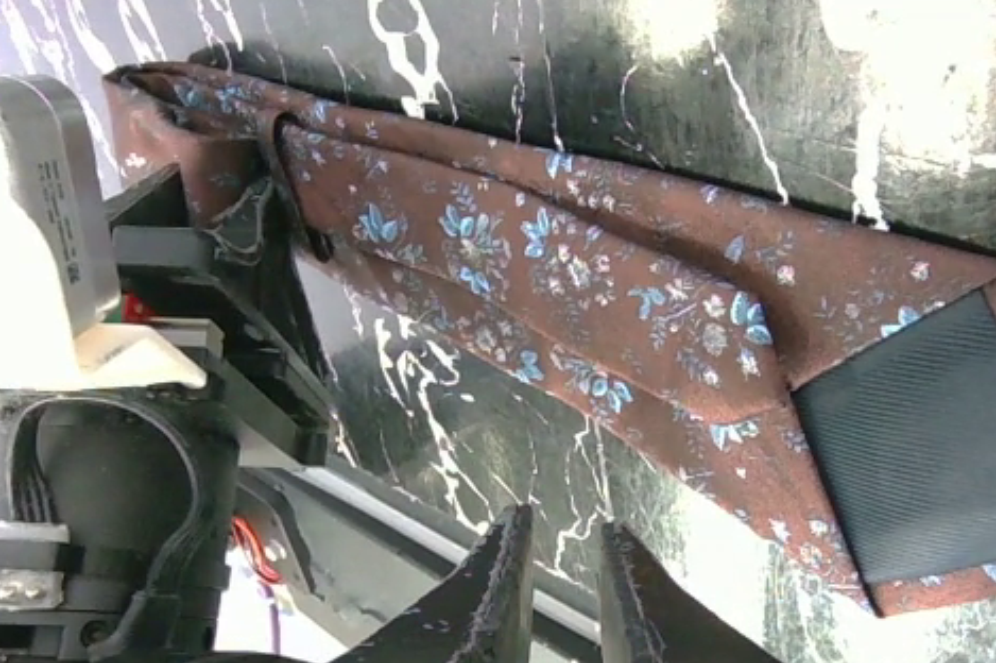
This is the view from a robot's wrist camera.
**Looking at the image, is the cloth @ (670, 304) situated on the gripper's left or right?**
right

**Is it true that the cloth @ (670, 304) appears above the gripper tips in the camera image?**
yes

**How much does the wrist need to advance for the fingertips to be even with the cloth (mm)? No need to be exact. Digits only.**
55

